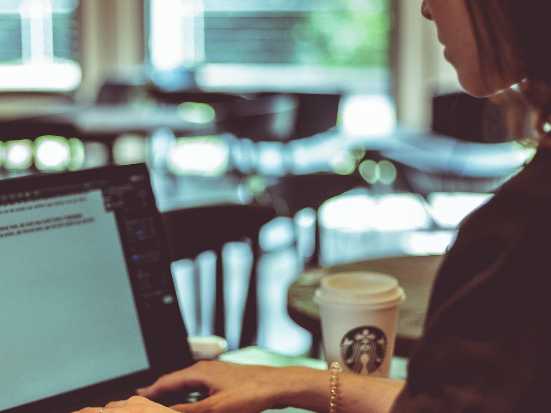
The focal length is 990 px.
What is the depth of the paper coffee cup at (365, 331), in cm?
117.9
